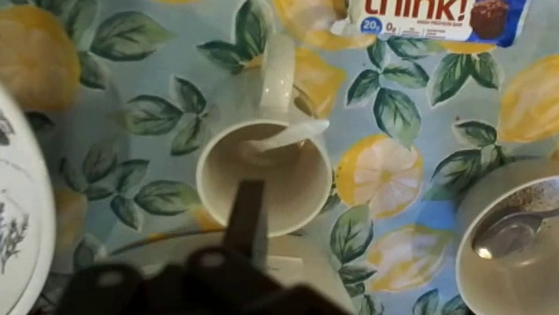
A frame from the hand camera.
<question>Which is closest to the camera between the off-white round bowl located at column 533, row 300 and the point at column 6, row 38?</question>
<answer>The point at column 6, row 38.</answer>
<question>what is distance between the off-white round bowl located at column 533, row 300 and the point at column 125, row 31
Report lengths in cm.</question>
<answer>38.2 centimetres.</answer>
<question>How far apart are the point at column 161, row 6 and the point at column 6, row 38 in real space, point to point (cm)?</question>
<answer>10.6 centimetres.</answer>
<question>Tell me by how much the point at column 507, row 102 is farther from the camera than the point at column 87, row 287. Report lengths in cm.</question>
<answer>32.9 centimetres.</answer>
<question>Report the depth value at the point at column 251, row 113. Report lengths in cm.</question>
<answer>36.4 centimetres.</answer>
